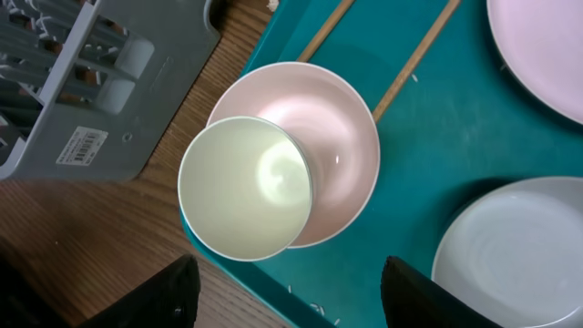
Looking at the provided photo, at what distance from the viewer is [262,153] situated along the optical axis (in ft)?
0.693

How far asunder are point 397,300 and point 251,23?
9.38 inches

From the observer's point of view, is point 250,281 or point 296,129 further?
point 250,281

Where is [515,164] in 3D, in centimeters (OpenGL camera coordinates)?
(15.1, -0.1, -19.5)

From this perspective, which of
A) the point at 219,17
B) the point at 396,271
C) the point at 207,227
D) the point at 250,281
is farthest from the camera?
the point at 219,17

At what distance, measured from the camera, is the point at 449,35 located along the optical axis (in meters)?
0.204

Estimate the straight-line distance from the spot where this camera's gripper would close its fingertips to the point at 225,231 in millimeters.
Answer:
86

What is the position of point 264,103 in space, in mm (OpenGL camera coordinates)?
(-17, 41, -203)

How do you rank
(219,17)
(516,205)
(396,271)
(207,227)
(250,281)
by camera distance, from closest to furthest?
(396,271)
(207,227)
(516,205)
(250,281)
(219,17)

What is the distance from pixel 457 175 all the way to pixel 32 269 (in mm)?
435

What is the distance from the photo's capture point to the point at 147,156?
276mm

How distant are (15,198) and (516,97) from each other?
1.604 ft

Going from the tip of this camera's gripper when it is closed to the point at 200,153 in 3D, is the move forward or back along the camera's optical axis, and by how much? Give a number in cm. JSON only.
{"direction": "forward", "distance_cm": 7.3}

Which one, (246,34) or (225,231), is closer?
(225,231)

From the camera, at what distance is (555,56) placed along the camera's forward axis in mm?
183

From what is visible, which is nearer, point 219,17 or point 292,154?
point 292,154

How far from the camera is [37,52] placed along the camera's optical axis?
11.66 inches

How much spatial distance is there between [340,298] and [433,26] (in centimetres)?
21.0

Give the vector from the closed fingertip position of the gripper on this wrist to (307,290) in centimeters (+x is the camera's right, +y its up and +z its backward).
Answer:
(1.5, -6.7, -14.0)

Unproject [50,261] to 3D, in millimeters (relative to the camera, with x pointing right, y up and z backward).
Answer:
(-259, -107, -317)

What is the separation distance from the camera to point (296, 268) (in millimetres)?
237

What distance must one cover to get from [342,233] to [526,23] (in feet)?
0.608

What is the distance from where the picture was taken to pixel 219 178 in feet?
0.605

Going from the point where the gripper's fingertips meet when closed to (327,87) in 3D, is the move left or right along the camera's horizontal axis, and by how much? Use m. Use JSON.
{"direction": "right", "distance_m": 0.024}

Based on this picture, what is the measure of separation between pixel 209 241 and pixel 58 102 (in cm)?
13.0

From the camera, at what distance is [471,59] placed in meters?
0.201

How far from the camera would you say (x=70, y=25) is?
0.285m
